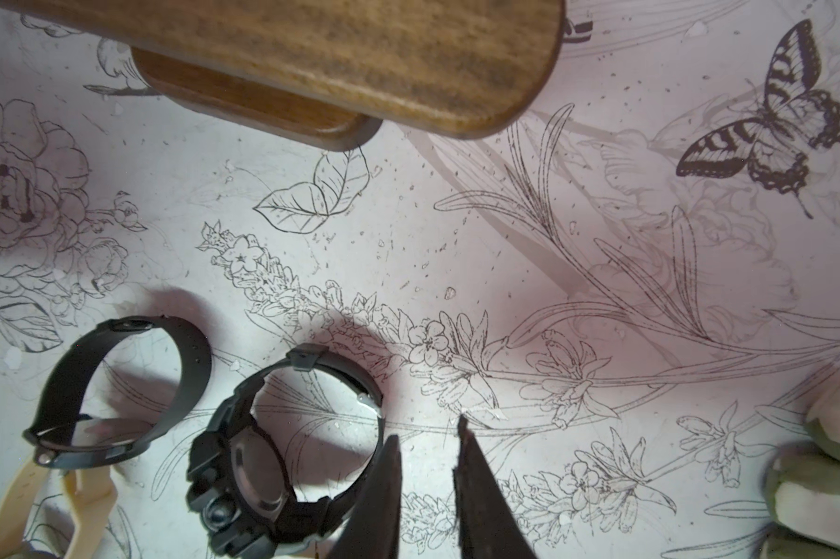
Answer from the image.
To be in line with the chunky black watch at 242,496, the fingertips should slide eight centimetres to the left.
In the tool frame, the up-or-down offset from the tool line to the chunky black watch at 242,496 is four centimetres down.
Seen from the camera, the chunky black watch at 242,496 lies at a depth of thirteen centimetres.
